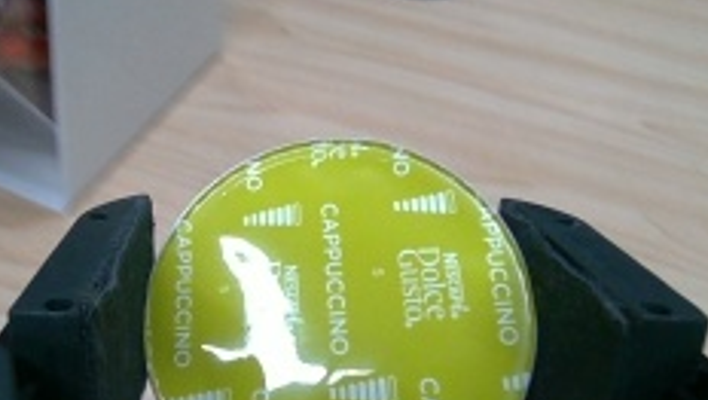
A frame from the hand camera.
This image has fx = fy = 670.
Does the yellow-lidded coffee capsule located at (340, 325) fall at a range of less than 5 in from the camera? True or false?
true
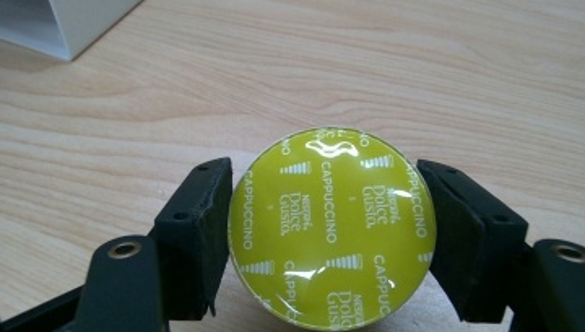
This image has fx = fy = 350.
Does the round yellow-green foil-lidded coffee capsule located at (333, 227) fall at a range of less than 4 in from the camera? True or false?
true
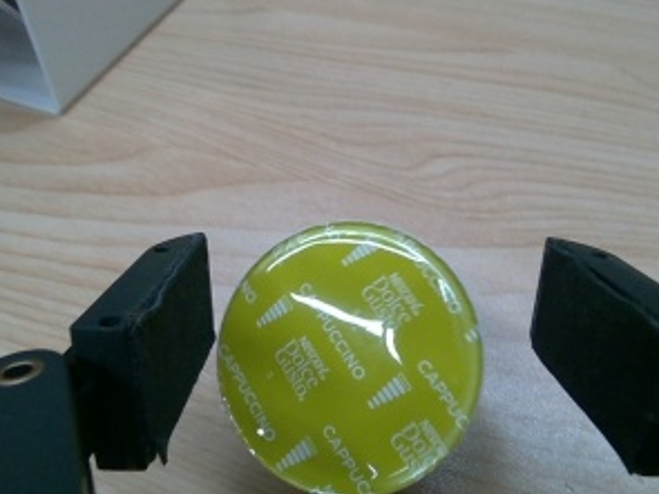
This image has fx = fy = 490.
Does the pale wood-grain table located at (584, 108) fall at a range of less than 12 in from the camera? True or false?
true
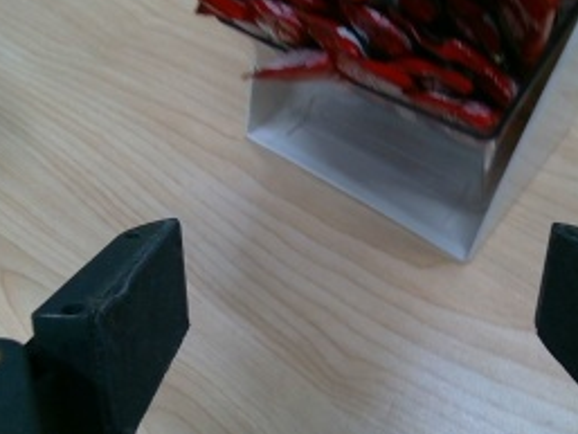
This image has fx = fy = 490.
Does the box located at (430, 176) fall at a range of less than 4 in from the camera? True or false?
false
